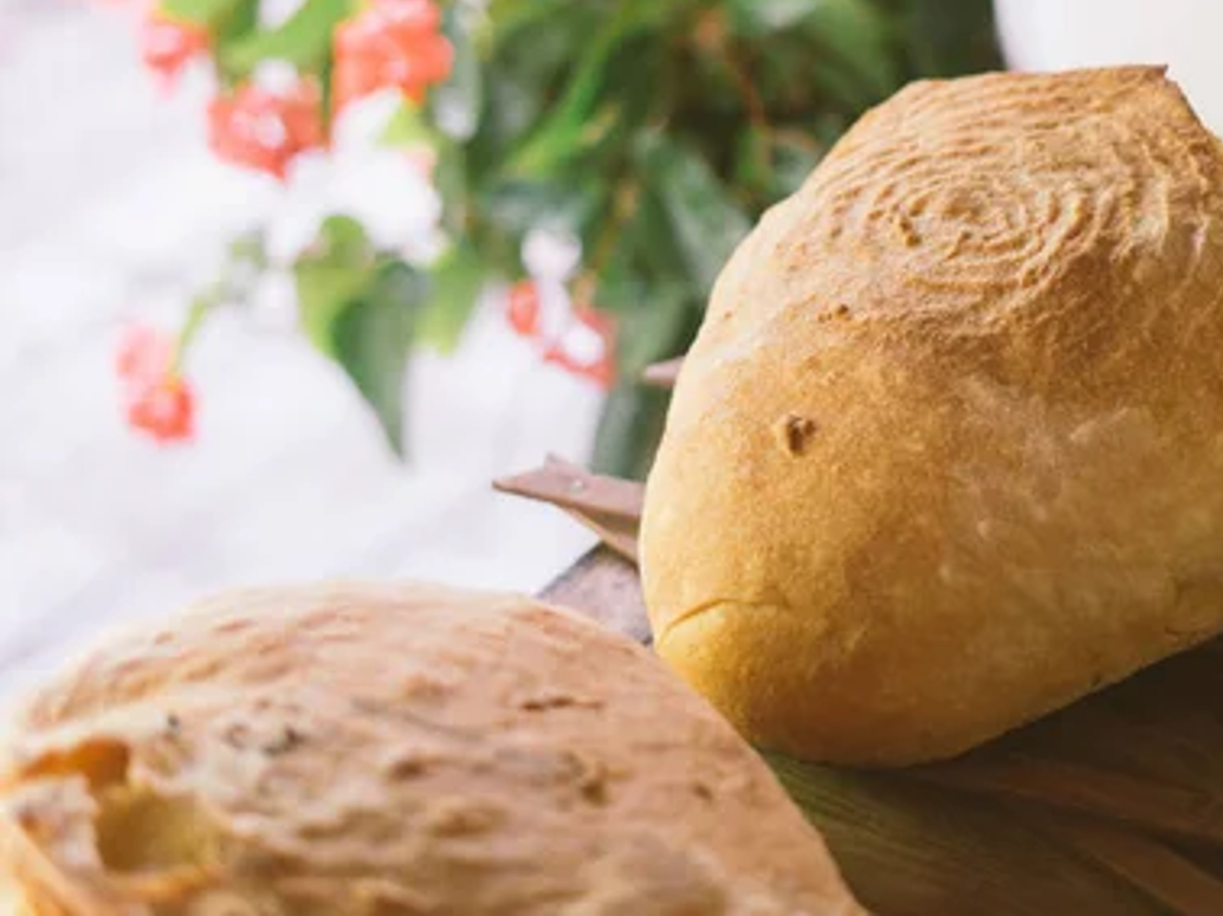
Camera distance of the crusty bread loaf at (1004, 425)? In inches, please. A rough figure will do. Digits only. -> 30
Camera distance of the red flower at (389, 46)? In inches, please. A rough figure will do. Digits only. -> 43
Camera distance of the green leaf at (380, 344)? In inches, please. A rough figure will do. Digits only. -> 46
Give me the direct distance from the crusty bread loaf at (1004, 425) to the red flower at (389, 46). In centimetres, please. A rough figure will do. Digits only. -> 41
